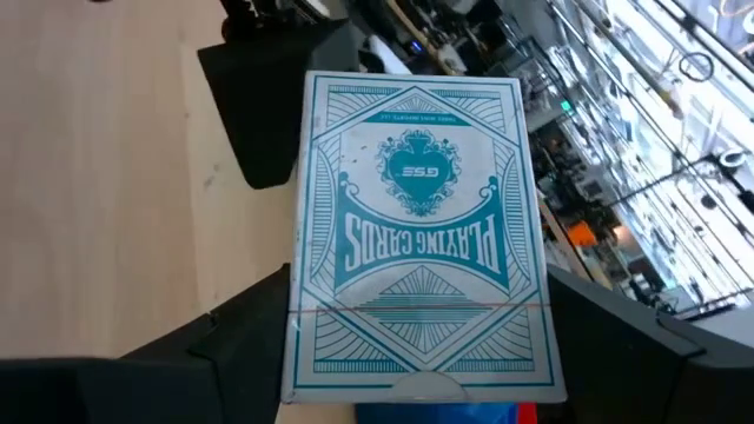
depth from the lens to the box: 91 mm
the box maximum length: 90 mm
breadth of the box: 64 mm
